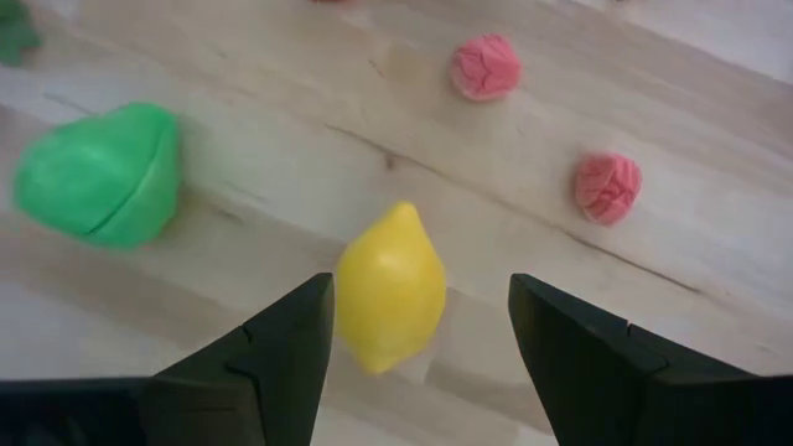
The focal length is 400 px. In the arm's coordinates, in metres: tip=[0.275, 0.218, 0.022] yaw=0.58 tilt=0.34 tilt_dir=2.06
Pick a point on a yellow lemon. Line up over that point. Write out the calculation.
Yellow lemon: at (389, 288)
Spot straight below the gripper: (422, 272)
Error right in the image ≈ -0.013 m
Error up in the image ≈ -0.005 m
Image right, in the arm's axes = (cos(yaw), sin(yaw)) = (cos(0.58), sin(0.58)) = (0.836, 0.548)
Image up, in the arm's axes = (-sin(yaw), cos(yaw)) = (-0.548, 0.836)
Move = error right × image right + error up × image up = -0.013 × (0.836, 0.548) + (-0.005) × (-0.548, 0.836) = (-0.008, -0.011) m
Goal = tip + move = (0.275, 0.218) + (-0.008, -0.011) = (0.267, 0.207) m
Distance to move = √((-0.008)² + (-0.011)²) = 0.014 m
Lined up before moving (within 0.02 m)? 0.014 < 0.02, so yes
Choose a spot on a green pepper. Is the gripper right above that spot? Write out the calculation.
Green pepper: at (96, 167)
Spot straight below the gripper: (422, 272)
Error right in the image ≈ -0.116 m
Error up in the image ≈ 0.037 m
Image right, in the arm's axes = (cos(yaw), sin(yaw)) = (cos(0.58), sin(0.58)) = (0.836, 0.548)
Image up, in the arm's axes = (-sin(yaw), cos(yaw)) = (-0.548, 0.836)
Move = error right × image right + error up × image up = -0.116 × (0.836, 0.548) + 0.037 × (-0.548, 0.836) = (-0.117, -0.033) m
Goal = tip + move = (0.275, 0.218) + (-0.117, -0.033) = (0.158, 0.185) m
Distance to move = √((-0.117)² + (-0.033)²) = 0.122 m
Lined up (within 0.02 m)? 0.122 ≥ 0.02, so no
